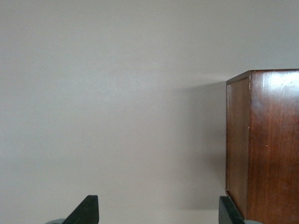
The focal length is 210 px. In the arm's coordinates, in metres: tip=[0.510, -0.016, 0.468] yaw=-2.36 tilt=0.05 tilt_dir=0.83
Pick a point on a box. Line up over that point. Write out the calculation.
Box: at (286, 148)
Where the gripper would land: (176, 135)
Gap right in the image ≈ 0.231 m
Gap up in the image ≈ -0.003 m
Image right, in the arm's axes = (cos(yaw), sin(yaw)) = (cos(-2.36), sin(-2.36)) = (-0.710, -0.704)
Image up, in the arm's axes = (-sin(yaw), cos(yaw)) = (0.704, -0.710)
Move = gap right * image right + gap up * image up = 0.231 * (-0.710, -0.704) + (-0.003) * (0.704, -0.710) = (-0.166, -0.160) m
Target = tip + move = (0.510, -0.016) + (-0.166, -0.160) = (0.344, -0.176) m
Length of the move = sqrt((-0.166)^2 + (-0.160)^2) = 0.231 m
Already lined up (within 0.02 m)? 0.231 >= 0.02, so no
